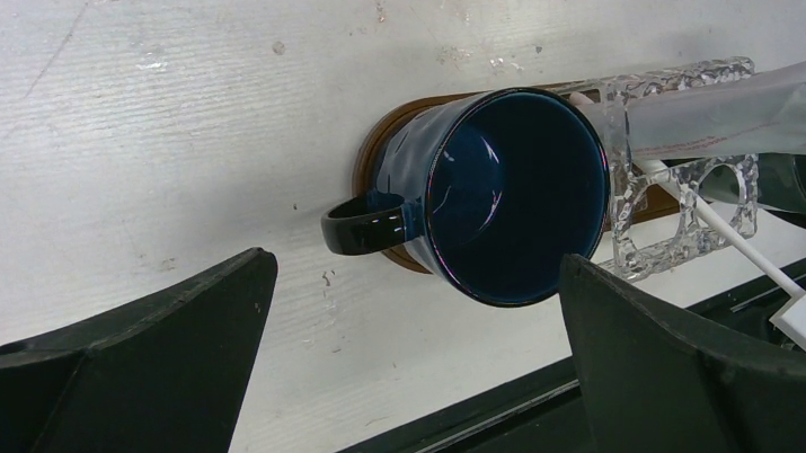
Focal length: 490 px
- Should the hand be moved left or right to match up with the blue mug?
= right
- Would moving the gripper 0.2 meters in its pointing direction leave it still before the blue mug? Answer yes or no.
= No.
